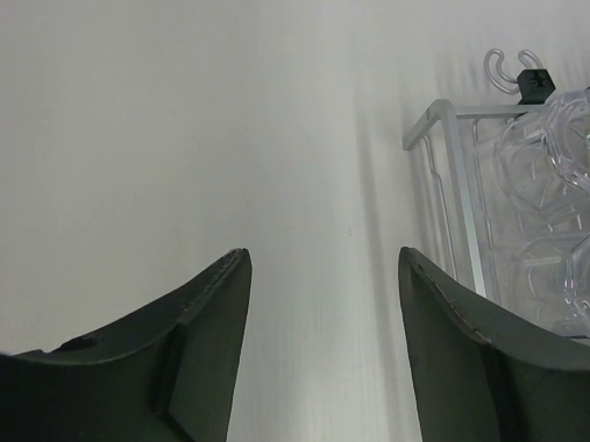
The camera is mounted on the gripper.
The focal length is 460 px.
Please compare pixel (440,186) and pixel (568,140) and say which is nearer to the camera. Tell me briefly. Pretty sure it's pixel (568,140).
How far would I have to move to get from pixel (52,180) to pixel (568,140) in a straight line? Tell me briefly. I'd say 0.370 metres.
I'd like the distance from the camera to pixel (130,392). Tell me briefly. The camera is 0.064 metres from pixel (130,392).
